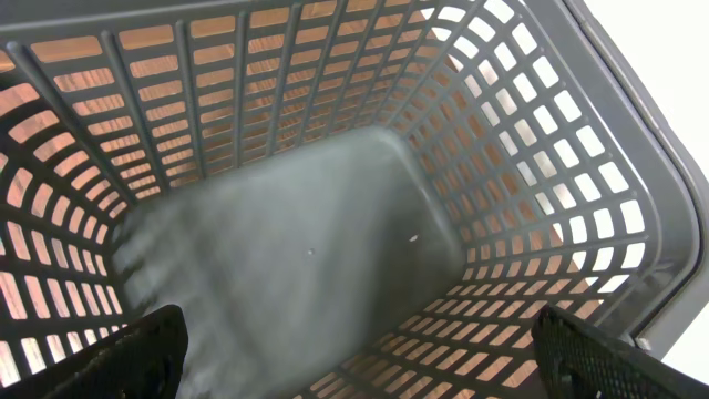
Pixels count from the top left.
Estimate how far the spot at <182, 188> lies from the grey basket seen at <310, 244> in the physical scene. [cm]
The distance is about 14.7 cm.
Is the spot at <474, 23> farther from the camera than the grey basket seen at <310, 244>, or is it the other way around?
That's the grey basket seen at <310, 244>.
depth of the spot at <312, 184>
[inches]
Looks like 17.0 in.
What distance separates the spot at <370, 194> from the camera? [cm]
Close to 45.2 cm.
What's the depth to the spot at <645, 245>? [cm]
27.0 cm or so.
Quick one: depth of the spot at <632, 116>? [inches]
10.6 in.
